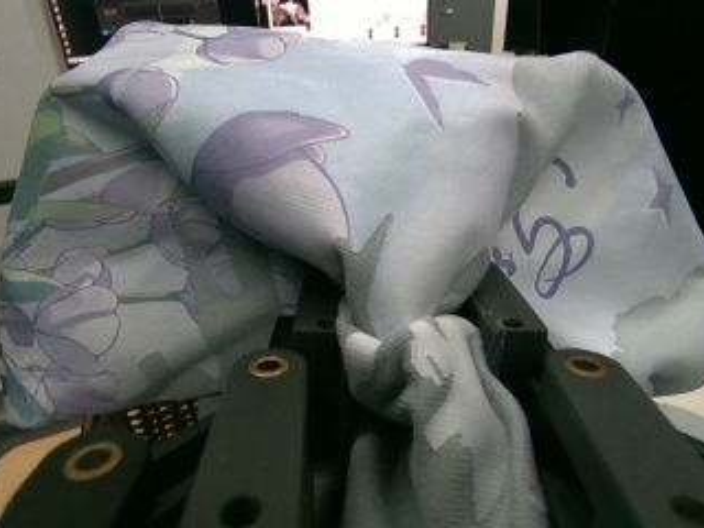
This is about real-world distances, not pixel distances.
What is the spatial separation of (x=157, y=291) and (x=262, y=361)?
0.050 m

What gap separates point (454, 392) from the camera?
0.230ft

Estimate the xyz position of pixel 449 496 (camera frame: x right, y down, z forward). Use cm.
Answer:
(1.3, 3.2, 6.6)

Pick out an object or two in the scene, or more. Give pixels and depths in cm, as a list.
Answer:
- cloth (344, 188): 8.5 cm

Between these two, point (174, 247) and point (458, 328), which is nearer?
point (458, 328)

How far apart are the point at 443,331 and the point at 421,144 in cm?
3.5

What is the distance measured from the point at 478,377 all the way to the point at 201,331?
2.58 inches

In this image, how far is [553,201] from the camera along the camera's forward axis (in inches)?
4.38

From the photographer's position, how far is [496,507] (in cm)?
6.6

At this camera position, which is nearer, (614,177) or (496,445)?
(496,445)

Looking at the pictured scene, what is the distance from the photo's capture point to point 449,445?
6.6cm

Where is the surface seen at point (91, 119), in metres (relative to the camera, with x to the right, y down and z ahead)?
(-0.058, -0.032, 0.105)

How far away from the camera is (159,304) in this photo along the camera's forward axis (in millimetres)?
112

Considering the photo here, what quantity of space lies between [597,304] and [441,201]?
0.194 ft

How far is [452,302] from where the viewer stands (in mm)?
87

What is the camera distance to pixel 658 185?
0.117m

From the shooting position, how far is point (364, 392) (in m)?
0.080
